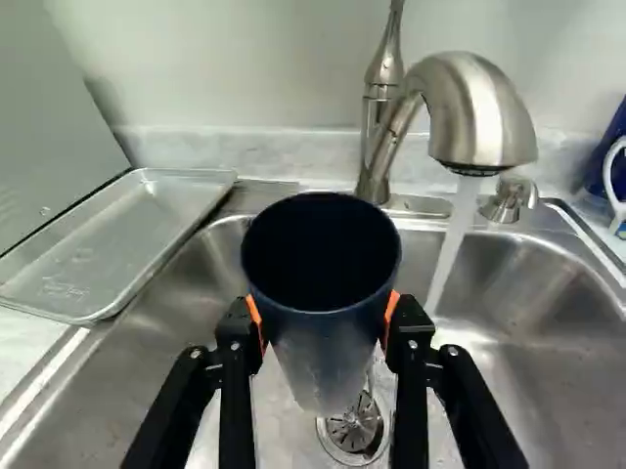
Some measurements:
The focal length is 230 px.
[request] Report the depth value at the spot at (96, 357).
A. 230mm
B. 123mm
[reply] A.
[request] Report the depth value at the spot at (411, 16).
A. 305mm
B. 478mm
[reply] A.
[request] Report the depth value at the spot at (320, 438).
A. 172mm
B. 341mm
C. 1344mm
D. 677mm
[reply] B.
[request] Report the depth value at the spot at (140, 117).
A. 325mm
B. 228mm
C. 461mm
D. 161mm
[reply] C.
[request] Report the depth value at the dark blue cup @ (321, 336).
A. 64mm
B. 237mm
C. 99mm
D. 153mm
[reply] C.
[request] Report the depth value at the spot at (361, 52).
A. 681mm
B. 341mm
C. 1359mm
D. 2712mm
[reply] B.
